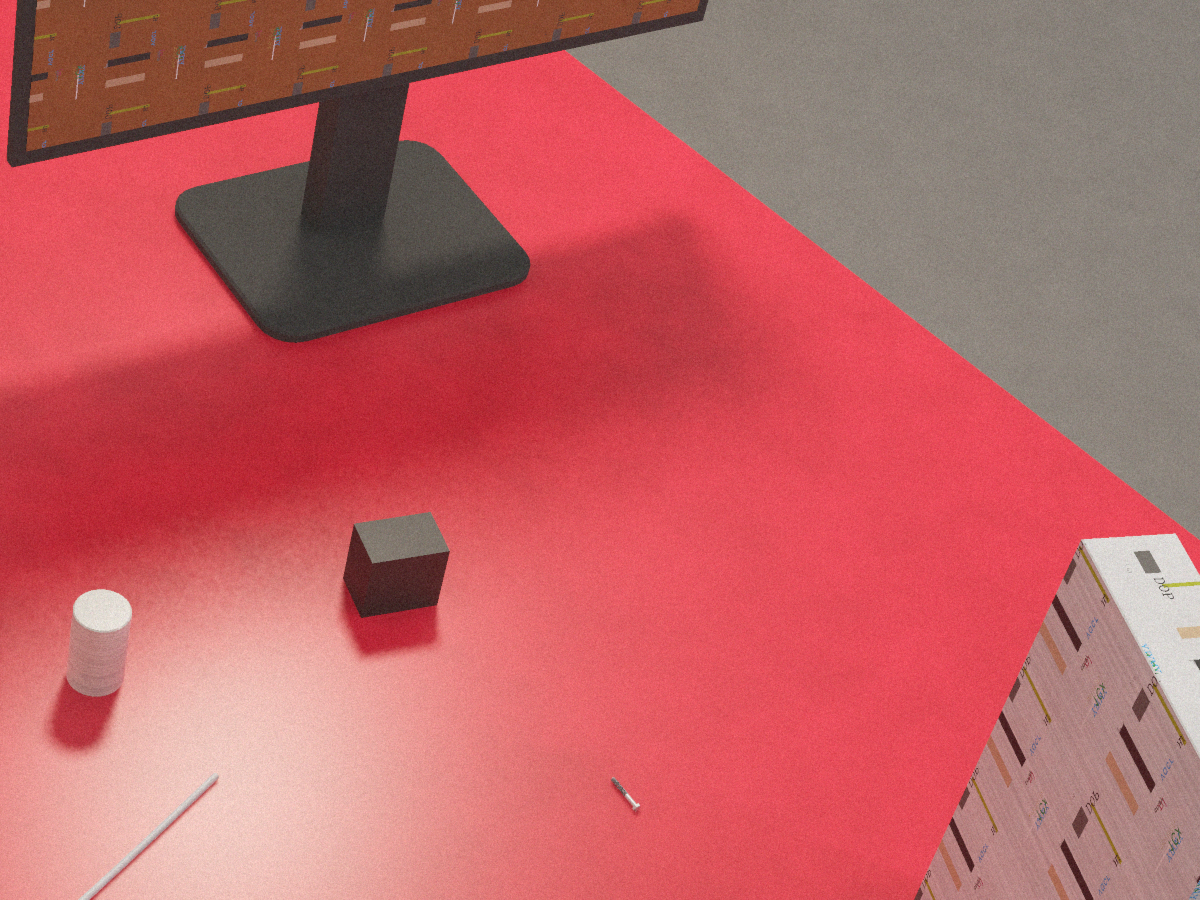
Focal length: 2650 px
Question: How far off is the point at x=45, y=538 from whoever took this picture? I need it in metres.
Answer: 1.64

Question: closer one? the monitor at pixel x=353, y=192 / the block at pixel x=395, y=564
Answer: block

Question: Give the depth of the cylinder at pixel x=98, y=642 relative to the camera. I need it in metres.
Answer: 1.52

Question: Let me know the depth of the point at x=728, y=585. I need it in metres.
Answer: 1.73

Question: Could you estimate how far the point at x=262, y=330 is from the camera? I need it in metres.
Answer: 1.82

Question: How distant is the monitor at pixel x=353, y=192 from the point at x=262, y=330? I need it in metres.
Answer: 0.13

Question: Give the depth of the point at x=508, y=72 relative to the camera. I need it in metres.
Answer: 2.10

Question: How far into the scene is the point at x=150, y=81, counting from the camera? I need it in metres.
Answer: 1.69

